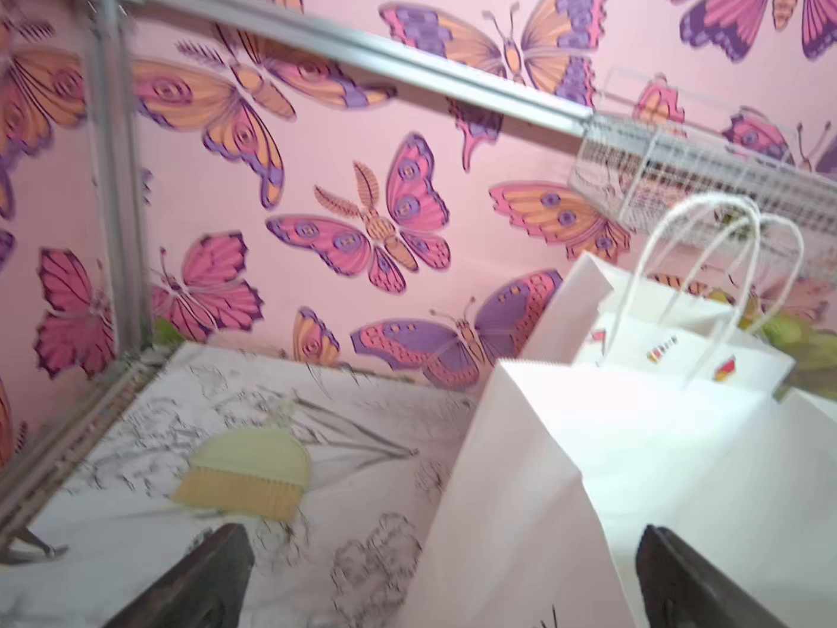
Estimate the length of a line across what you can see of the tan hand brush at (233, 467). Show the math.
Real span ≈ 12.3 cm
Edges: (190, 460), (310, 480)
Span in the image = √((310 - 190)² + (480 - 460)²) = 122 px
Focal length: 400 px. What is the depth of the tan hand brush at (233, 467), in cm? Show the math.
Depth = focal length × real span / span in the image = 400 × 12.3 / 122 = 40.3 cm
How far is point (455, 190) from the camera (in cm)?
53.2
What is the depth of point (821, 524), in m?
0.275
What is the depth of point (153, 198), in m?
0.506
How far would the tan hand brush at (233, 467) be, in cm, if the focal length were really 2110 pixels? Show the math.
Depth = focal length × real span / span in the image = 2110 × 12.3 / 122 = 212.7 cm
